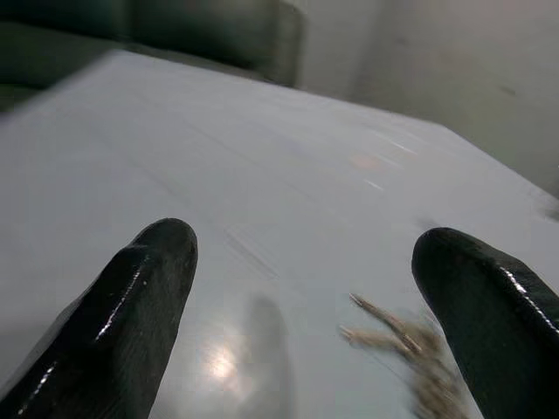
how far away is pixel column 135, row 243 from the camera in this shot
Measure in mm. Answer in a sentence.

Pixel column 135, row 243 lies at roughly 80 millimetres from the camera.

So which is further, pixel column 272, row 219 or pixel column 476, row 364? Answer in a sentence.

Between pixel column 476, row 364 and pixel column 272, row 219, the one that lies farther from the camera is pixel column 272, row 219.

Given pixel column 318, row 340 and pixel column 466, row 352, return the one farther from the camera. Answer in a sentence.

Between pixel column 318, row 340 and pixel column 466, row 352, the object deeper in the scene is pixel column 318, row 340.

